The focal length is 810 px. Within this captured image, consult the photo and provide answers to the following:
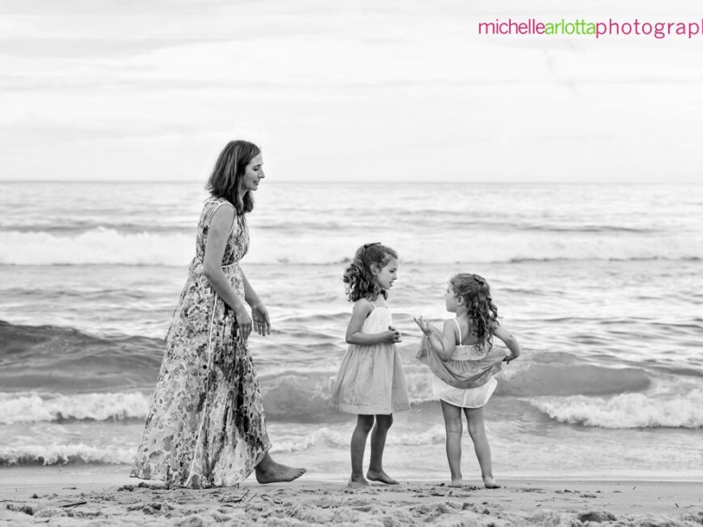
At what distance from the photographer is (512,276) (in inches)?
641

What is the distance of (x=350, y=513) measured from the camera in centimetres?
335

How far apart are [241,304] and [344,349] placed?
522 centimetres

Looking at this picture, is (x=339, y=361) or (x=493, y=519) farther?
(x=339, y=361)

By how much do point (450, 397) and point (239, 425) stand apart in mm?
1167

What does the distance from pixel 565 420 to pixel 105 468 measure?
3.77 metres

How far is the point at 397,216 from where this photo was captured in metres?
29.9

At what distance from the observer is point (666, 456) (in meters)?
5.90

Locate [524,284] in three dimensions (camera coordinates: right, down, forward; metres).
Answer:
(3.20, 0.38, 15.03)

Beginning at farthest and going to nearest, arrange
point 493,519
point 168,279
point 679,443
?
point 168,279
point 679,443
point 493,519

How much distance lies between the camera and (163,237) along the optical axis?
2232 centimetres

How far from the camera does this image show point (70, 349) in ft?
30.3

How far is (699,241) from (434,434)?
715 inches

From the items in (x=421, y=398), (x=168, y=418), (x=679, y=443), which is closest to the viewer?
(x=168, y=418)

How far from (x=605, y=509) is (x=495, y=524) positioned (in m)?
0.77

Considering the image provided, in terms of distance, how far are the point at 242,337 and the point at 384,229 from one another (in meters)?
21.8

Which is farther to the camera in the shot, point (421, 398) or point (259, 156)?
point (421, 398)

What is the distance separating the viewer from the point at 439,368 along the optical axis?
4.52m

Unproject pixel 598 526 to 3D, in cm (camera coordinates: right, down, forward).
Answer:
(99, 106, 326)

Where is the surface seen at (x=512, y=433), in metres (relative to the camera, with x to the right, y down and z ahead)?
(1.30, 1.37, 6.53)

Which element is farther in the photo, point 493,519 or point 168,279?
point 168,279

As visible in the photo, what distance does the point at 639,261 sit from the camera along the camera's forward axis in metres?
19.7

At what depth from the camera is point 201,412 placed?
412 cm
